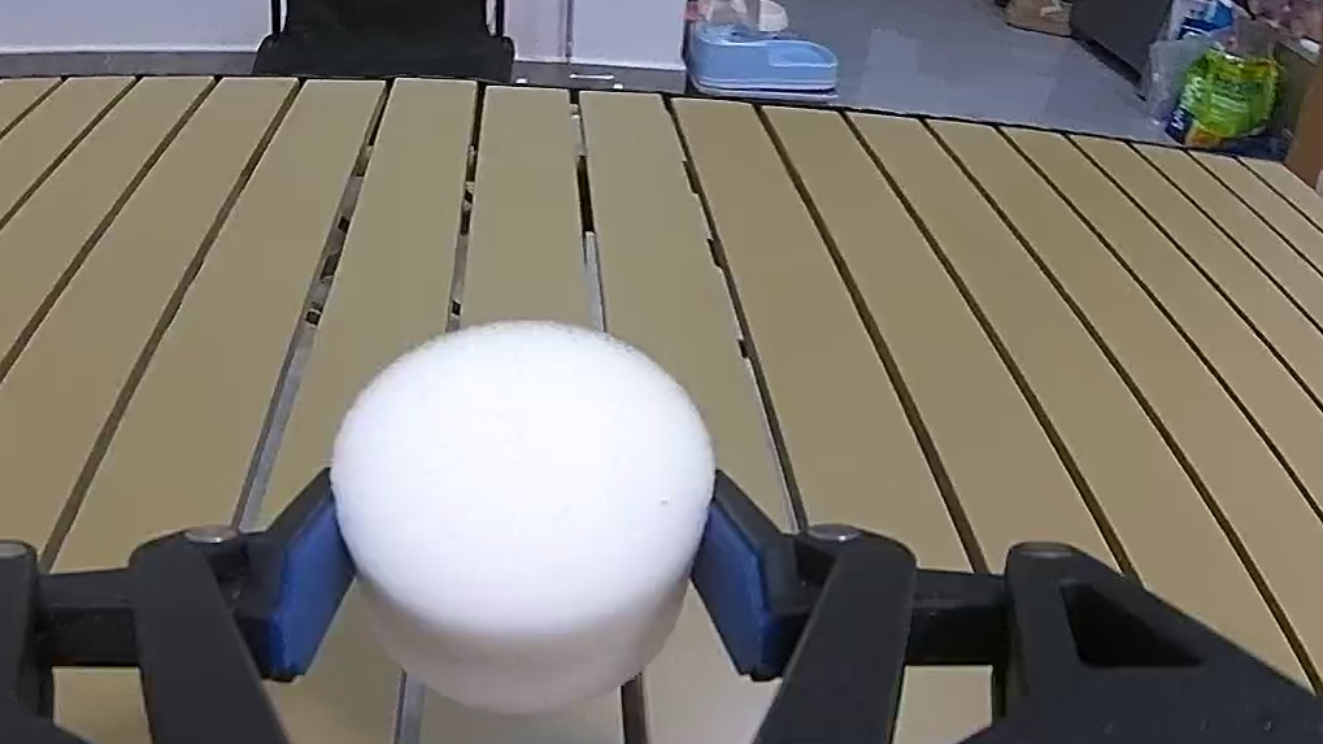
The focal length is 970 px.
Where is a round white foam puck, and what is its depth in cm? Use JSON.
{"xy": [526, 510], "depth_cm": 11.7}
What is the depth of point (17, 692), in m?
0.069
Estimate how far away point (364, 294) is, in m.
0.405
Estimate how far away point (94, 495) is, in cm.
29.1
